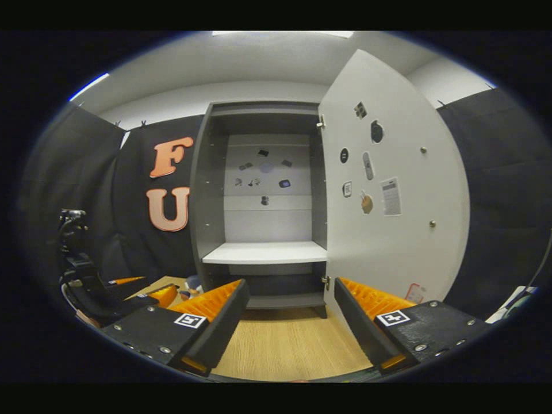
<question>Which one is closer up, pixel (204, 312) or pixel (344, 290)? Use a full sentence.</question>
<answer>When pixel (204, 312) and pixel (344, 290) are compared by distance to the camera, the closer is pixel (204, 312).</answer>
<question>Which one is closer up, pixel (233, 311) or pixel (221, 325)? Use a full sentence.</question>
<answer>When pixel (233, 311) and pixel (221, 325) are compared by distance to the camera, the closer is pixel (221, 325).</answer>
<question>Which one is closer up, pixel (189, 315) or pixel (229, 313)? Use a full sentence.</question>
<answer>When pixel (189, 315) and pixel (229, 313) are compared by distance to the camera, the closer is pixel (189, 315).</answer>
<question>Tell me the distance from the viewpoint to pixel (197, 314). Use a full sentence.</question>
<answer>The depth of pixel (197, 314) is 7.0 cm.</answer>
<question>Estimate the distance that separates pixel (233, 311) and pixel (204, 312). Tell me briefly.</question>
<answer>Straight-line distance, pixel (233, 311) to pixel (204, 312): 2.2 cm.</answer>
<question>Estimate the real-world distance between pixel (229, 313) and pixel (197, 314). Use a full sentence.</question>
<answer>The distance separating pixel (229, 313) and pixel (197, 314) is roughly 2.0 cm.</answer>
